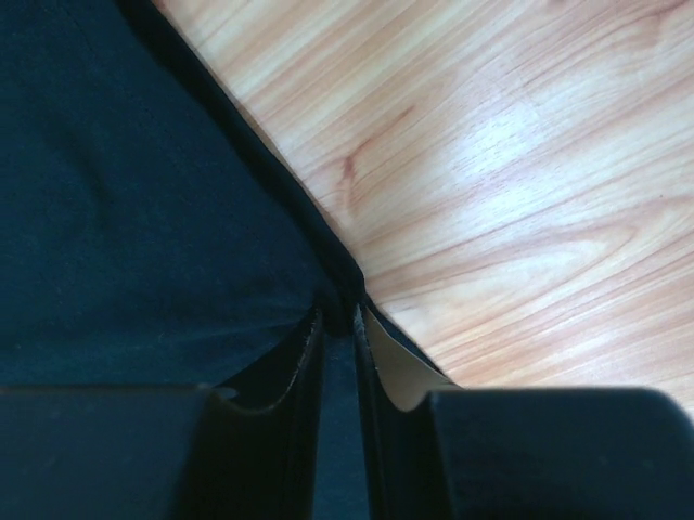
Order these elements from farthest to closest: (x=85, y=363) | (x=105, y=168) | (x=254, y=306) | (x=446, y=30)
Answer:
1. (x=85, y=363)
2. (x=254, y=306)
3. (x=105, y=168)
4. (x=446, y=30)

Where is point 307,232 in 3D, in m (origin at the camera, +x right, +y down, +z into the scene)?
(-0.011, -0.008, 0.135)

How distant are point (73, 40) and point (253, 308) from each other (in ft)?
0.313

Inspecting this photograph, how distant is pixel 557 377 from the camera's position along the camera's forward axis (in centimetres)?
15.7

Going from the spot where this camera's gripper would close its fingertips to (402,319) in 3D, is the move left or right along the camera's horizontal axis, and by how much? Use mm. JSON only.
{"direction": "right", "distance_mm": 23}

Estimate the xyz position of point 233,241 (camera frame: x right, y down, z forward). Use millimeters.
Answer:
(-36, -6, 139)

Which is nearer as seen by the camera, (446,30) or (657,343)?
(446,30)

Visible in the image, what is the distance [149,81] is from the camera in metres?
0.116

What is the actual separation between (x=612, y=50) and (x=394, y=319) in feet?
0.330

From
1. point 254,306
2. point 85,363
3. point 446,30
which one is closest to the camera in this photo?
point 446,30

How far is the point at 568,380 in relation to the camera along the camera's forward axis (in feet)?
0.517

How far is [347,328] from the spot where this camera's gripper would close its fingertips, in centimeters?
0.7

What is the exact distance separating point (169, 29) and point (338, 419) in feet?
0.493

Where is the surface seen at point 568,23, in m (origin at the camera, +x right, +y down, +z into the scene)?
(0.056, -0.058, 0.102)

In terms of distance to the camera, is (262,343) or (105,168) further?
(262,343)

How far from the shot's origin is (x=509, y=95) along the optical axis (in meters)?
0.112

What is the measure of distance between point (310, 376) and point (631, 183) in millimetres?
105

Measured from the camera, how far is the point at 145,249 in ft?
0.472

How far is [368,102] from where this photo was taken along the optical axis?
11.6 centimetres

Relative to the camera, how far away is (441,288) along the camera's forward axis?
143 mm

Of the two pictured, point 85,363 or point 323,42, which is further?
point 85,363

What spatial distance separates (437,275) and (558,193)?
0.044 meters

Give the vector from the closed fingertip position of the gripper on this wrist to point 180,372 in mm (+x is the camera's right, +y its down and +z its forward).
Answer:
(-66, 27, 24)

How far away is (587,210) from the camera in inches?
4.91

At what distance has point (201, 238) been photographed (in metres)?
0.140

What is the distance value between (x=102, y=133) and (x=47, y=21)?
0.030m

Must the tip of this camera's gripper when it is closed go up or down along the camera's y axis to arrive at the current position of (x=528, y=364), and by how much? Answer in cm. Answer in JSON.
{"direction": "down", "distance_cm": 1.9}
